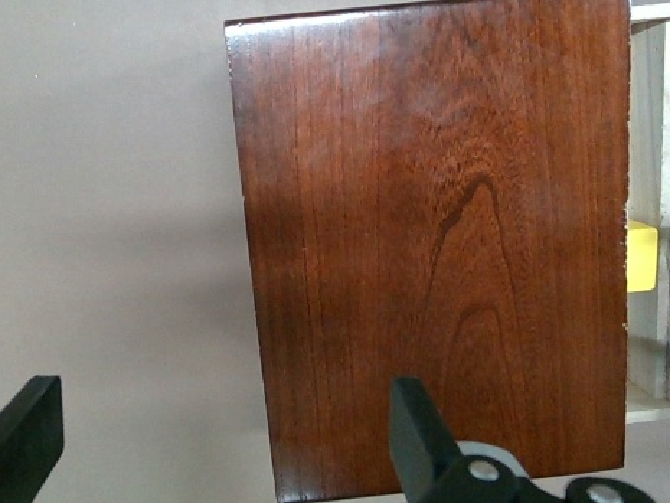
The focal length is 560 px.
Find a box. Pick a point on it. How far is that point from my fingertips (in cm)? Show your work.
Where the fingertips would meet: pixel (227, 390), depth ≈ 16.4 cm
Box: pixel (430, 229), depth ≈ 37.2 cm
Forward = object depth - fingertip depth = 37.2 - 16.4 = 20.8 cm
Right of the fingertips ≈ 12.2 cm
Down from the fingertips ≈ -2.8 cm
Distance = √(forward² + right² + down²) = √(20.8² + 12.2² + (-2.8)²) = 24.3 cm
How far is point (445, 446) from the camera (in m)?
0.115
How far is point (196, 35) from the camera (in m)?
0.551
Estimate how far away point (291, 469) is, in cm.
40.2
